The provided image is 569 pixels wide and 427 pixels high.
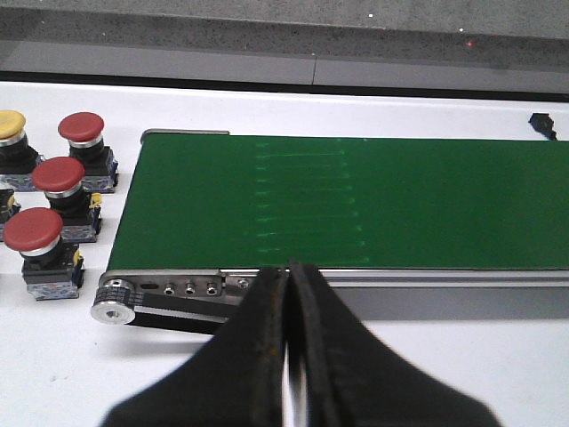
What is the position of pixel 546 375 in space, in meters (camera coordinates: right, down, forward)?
(0.198, 0.138, 0.333)

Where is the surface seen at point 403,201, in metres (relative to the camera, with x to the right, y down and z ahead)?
(0.097, 0.006, 0.358)

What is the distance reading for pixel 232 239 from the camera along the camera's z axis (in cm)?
31.9

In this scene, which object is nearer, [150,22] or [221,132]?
[221,132]

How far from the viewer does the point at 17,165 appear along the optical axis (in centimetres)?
40.7

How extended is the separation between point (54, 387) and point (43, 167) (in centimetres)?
16.5

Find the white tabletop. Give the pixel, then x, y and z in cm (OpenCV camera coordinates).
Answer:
[54,356], at (-16.8, 11.8, 32.1)

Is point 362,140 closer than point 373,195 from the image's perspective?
No

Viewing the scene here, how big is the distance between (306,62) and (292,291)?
1.599 feet

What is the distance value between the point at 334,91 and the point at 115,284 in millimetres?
402

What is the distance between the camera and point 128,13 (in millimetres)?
501

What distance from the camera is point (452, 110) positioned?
0.576 m

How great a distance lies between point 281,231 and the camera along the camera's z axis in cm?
32.8

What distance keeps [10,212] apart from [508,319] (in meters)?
0.430

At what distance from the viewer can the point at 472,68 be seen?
57.5 cm

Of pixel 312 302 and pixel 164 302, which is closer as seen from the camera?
pixel 312 302

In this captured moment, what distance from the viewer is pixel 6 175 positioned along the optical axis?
16.23 inches

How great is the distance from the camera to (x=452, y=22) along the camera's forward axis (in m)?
0.539
